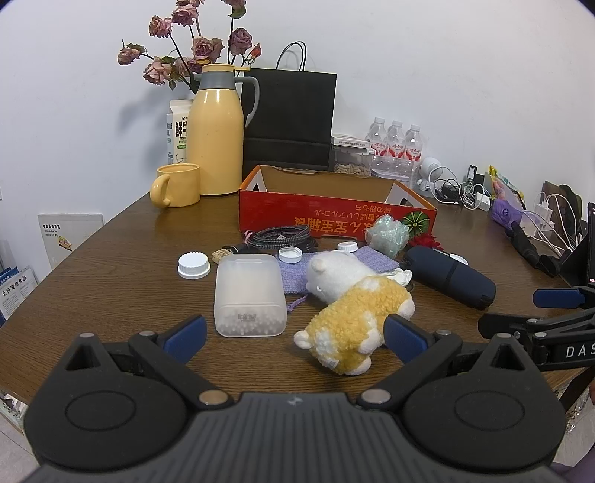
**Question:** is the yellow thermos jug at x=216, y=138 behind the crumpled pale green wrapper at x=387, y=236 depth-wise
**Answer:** yep

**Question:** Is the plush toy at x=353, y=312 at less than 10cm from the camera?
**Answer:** nope

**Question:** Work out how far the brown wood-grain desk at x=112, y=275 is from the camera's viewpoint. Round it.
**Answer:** Close to 0.30m.

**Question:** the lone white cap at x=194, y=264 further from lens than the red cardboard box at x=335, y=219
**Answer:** nope

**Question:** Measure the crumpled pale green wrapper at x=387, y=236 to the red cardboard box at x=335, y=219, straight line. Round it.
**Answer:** Just about 0.09m.

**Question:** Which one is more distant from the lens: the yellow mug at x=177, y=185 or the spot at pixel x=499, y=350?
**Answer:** It's the yellow mug at x=177, y=185.

